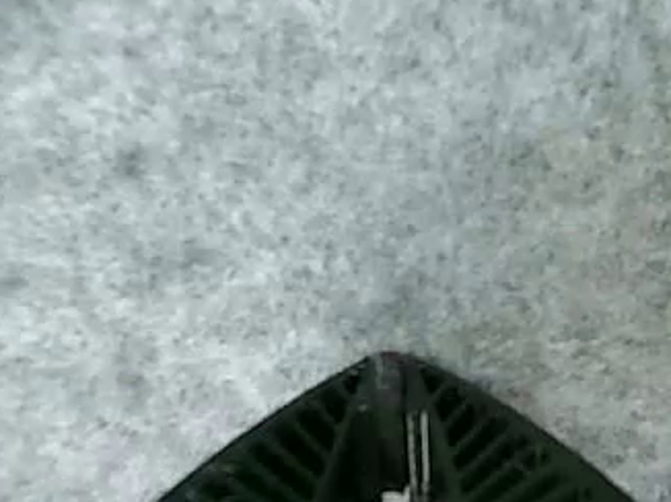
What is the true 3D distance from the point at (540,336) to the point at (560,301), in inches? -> 0.2
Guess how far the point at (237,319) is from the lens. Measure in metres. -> 0.124
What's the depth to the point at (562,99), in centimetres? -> 11.3
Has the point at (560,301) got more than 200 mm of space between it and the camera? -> No.
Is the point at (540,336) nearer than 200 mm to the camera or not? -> Yes.
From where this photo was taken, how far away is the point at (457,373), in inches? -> 4.8
